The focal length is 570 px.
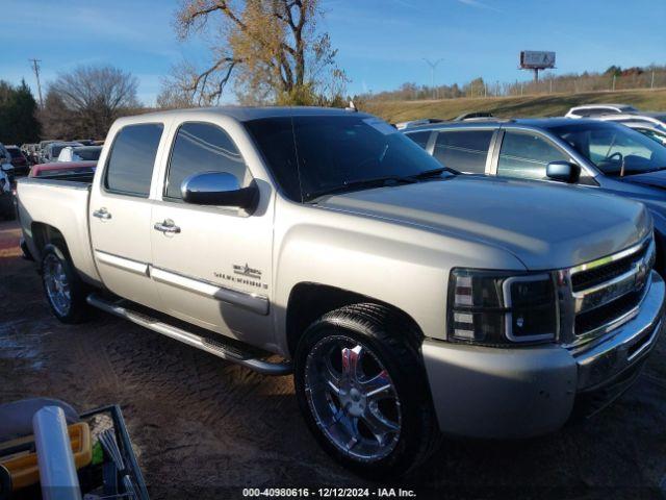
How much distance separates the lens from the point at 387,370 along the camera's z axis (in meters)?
2.62

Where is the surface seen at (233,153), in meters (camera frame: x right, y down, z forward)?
(-0.62, -0.60, 3.56)

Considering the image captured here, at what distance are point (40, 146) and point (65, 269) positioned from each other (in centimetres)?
3469

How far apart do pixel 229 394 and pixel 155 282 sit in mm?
932

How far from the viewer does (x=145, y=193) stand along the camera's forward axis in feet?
13.5

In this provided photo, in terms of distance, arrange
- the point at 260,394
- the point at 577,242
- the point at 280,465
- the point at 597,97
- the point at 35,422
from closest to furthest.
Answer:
the point at 35,422, the point at 577,242, the point at 280,465, the point at 260,394, the point at 597,97

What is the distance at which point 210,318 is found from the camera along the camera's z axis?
3703 millimetres

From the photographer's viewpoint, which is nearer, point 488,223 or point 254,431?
point 488,223

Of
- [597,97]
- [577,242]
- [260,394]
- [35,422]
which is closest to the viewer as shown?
[35,422]

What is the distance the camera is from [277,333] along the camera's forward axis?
10.7ft

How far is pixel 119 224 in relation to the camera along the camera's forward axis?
4.29 m

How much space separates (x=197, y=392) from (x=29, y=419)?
6.35 feet

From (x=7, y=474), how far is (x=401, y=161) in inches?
116

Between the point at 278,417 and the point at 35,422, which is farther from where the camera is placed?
the point at 278,417

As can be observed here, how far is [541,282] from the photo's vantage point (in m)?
2.36

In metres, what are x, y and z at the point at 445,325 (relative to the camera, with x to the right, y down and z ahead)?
(0.48, 0.32, 2.44)

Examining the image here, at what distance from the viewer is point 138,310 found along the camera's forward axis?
4691 mm

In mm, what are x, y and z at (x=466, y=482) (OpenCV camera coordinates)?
(664, 1155, 2842)

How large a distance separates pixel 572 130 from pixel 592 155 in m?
0.40

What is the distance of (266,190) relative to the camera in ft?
10.7

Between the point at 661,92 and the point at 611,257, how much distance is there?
52.4 m

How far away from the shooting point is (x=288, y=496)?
110 inches

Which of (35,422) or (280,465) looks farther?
(280,465)
